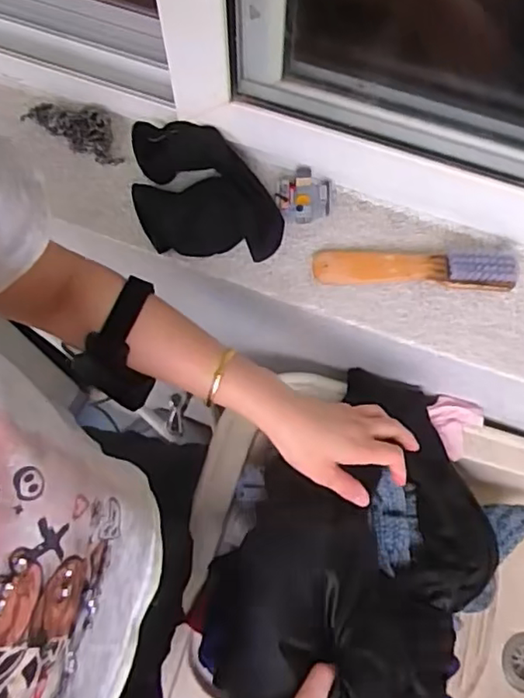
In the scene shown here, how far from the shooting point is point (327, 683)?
49.5 cm

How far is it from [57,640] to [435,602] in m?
0.409

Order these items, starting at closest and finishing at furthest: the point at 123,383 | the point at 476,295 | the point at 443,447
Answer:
the point at 123,383
the point at 476,295
the point at 443,447

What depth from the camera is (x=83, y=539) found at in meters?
0.356

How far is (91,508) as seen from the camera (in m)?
0.357

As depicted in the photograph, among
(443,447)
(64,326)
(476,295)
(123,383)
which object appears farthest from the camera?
(443,447)

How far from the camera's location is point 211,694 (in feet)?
2.186

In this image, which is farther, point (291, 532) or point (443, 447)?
point (443, 447)

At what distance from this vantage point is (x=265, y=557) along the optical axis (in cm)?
54.6

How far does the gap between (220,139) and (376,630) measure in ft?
1.570

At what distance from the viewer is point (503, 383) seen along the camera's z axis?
61.8 cm

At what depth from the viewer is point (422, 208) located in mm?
638

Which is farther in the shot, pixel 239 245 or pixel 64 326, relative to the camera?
pixel 239 245

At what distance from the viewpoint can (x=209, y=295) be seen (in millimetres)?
666

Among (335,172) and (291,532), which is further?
(335,172)

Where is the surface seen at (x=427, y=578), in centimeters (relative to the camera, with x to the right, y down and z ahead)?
(15.9, 21.8, 60.1)

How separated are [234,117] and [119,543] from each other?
392mm

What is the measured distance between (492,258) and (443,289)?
0.058 m

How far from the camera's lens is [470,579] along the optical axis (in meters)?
0.619

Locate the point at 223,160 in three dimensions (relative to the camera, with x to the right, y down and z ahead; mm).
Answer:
(-41, -198, 627)

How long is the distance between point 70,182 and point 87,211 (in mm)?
39

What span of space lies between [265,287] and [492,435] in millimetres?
324

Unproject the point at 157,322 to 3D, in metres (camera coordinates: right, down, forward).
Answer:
(-0.085, -0.022, 0.501)
